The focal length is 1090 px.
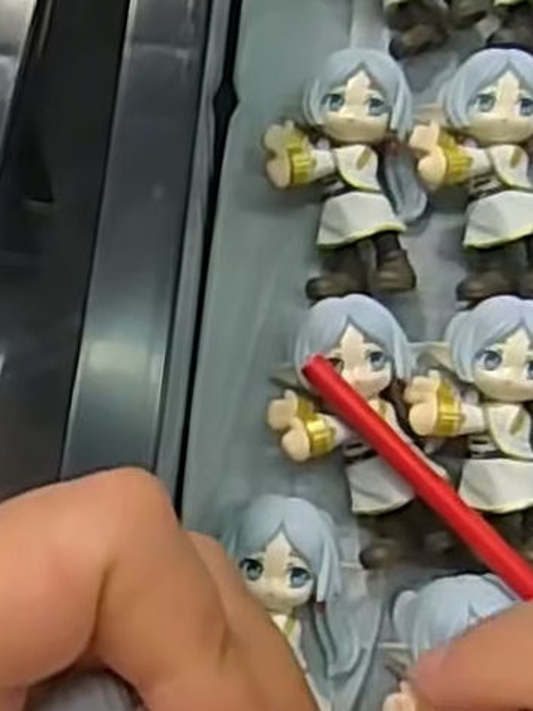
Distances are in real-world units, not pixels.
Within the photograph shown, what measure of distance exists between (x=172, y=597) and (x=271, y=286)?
166mm

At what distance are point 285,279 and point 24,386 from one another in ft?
0.354

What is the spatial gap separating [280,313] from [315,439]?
0.043m

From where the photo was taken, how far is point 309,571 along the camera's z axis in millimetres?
247

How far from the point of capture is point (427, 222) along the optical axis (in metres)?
0.293

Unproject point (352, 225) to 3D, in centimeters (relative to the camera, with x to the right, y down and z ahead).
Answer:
(2.1, -3.2, 26.9)

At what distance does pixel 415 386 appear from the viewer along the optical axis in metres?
0.266

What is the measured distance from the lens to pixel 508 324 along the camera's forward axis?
0.260m

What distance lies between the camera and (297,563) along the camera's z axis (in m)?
0.247

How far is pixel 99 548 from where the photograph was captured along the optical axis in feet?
0.405

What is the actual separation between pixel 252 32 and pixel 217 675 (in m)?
0.208

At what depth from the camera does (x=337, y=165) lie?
0.269 meters

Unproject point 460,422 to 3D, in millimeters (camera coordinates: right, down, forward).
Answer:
(45, 15, 260)

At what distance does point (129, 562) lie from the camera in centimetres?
12.5

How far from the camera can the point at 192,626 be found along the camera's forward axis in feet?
0.422

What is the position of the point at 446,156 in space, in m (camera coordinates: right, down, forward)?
(0.044, -0.049, 0.270)

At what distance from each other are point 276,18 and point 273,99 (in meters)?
0.025
